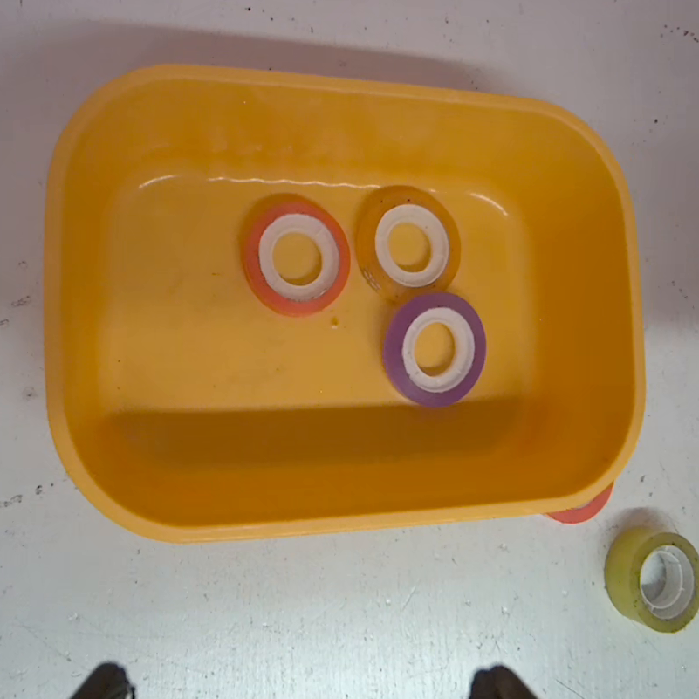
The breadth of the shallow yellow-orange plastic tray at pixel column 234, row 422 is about 6.5 inches.
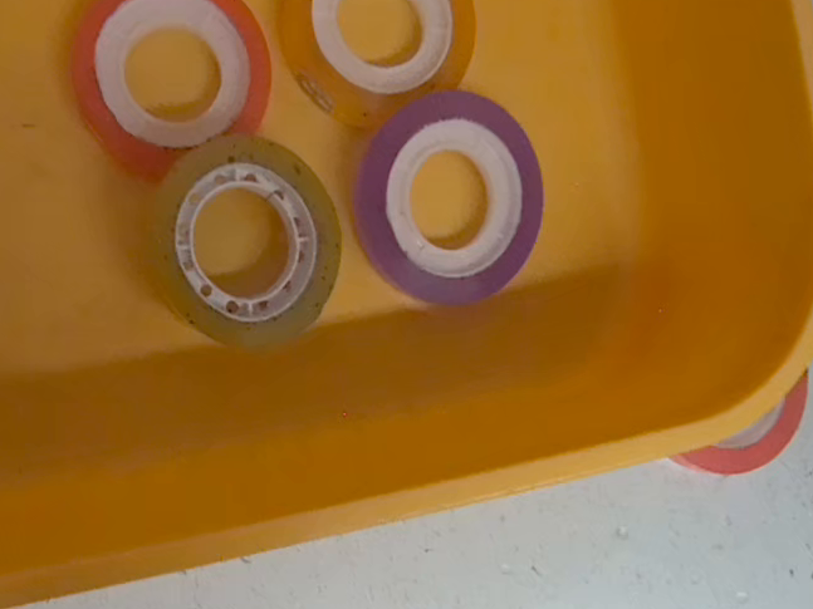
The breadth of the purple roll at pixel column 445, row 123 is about 2.1 inches.
